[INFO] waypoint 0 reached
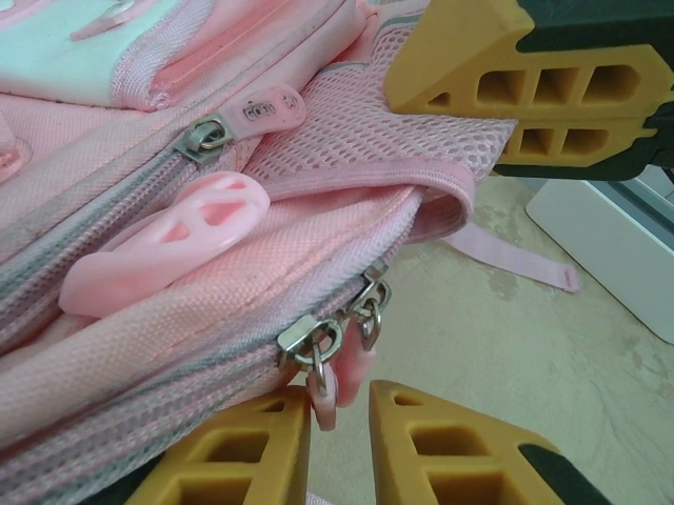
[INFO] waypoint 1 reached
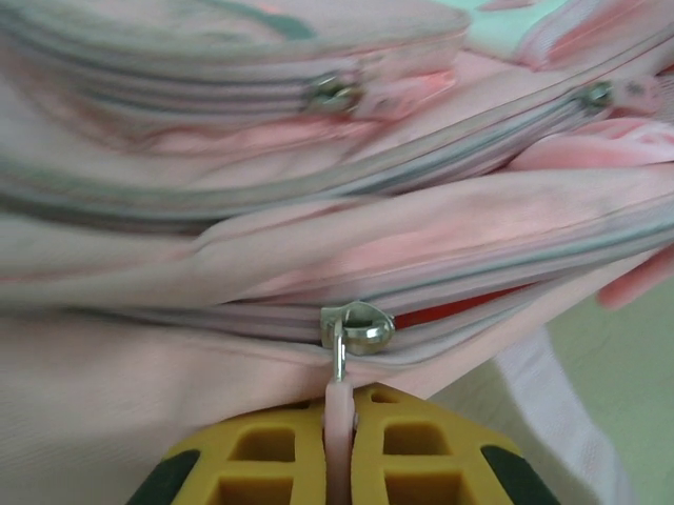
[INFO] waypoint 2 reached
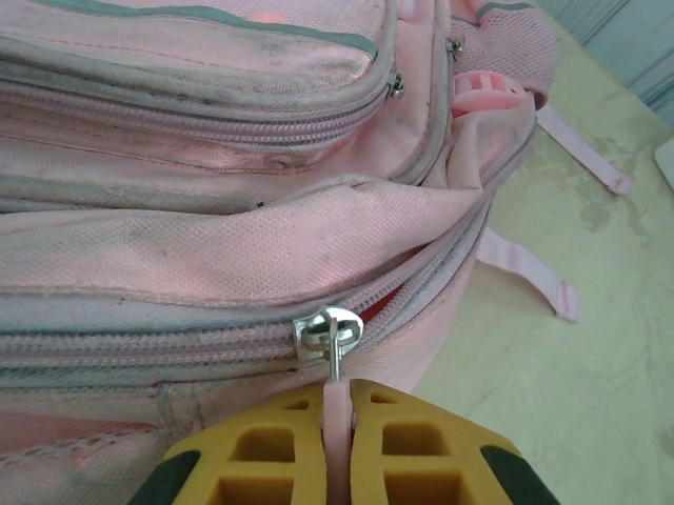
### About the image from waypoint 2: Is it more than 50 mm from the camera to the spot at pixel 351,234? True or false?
true

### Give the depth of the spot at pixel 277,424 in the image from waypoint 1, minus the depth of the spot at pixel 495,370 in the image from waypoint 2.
-166 mm

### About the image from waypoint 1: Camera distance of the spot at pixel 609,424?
195 mm

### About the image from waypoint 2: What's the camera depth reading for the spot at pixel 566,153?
349 mm

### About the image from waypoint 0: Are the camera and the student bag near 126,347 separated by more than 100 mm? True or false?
false

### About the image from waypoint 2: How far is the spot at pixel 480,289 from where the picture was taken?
259 mm

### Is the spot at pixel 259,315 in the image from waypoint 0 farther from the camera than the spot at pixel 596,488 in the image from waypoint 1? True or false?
false

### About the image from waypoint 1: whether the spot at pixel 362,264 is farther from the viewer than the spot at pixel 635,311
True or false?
false

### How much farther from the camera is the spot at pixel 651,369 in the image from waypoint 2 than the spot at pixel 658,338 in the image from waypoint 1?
42 mm

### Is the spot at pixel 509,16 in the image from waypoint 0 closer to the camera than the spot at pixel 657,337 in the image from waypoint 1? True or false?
true

